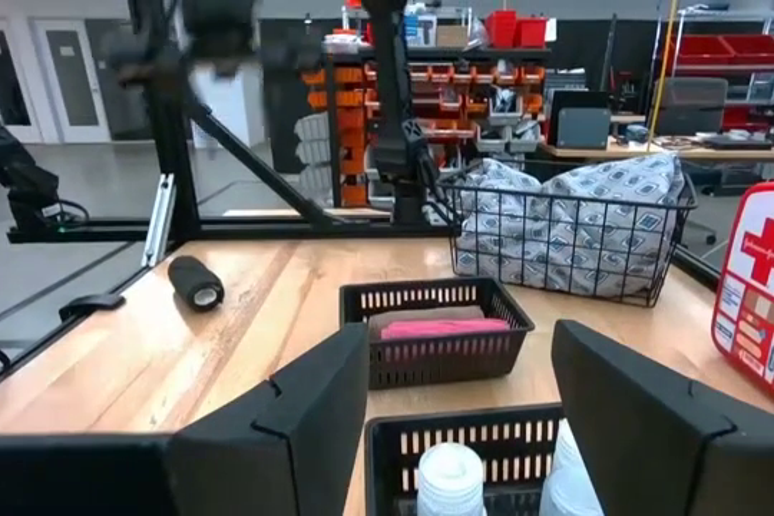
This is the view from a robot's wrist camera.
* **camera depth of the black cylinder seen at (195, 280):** 518 mm
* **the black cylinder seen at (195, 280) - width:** 45 mm
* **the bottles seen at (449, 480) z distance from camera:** 220 mm
